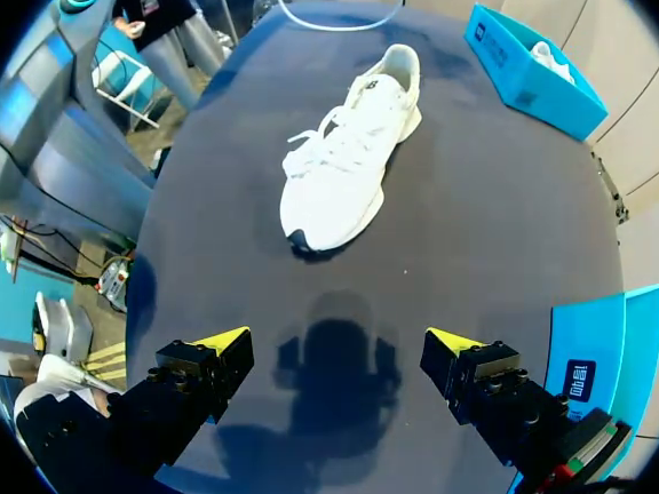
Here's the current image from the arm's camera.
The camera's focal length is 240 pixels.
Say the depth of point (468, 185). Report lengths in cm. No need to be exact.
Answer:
29 cm.
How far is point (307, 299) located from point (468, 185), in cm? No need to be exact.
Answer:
26 cm.
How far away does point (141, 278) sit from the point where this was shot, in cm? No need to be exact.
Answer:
28 cm.
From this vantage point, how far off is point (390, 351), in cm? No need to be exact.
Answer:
24 cm.
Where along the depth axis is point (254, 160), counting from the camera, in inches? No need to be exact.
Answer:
13 in.
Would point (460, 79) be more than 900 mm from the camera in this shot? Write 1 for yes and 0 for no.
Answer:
0
